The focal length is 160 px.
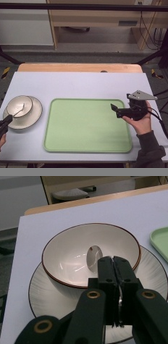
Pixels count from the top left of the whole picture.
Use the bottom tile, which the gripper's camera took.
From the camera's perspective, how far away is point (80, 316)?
0.196ft

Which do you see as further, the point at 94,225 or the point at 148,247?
the point at 148,247

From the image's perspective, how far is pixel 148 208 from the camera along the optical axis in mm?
393

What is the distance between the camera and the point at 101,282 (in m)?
0.08

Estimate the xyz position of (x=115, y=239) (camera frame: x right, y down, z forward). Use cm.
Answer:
(4.4, -2.9, 21.7)

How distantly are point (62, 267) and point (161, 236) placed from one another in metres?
0.21

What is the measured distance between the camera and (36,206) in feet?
4.55

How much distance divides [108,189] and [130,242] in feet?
6.86

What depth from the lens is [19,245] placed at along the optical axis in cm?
33.7

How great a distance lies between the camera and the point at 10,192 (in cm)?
127.3

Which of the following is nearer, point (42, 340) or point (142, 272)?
point (42, 340)

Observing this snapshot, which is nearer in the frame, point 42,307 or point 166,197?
point 42,307

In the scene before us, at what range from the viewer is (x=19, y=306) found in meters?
0.23

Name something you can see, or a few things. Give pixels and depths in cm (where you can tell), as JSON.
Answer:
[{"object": "bowl", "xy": [65, 251], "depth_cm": 22.0}, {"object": "pale spoon", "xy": [93, 256]}]

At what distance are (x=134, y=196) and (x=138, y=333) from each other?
459 mm

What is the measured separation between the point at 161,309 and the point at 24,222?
40.5 centimetres

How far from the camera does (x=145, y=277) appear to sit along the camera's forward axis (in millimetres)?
219

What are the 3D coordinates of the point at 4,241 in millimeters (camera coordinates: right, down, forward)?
(-709, -166, 1464)
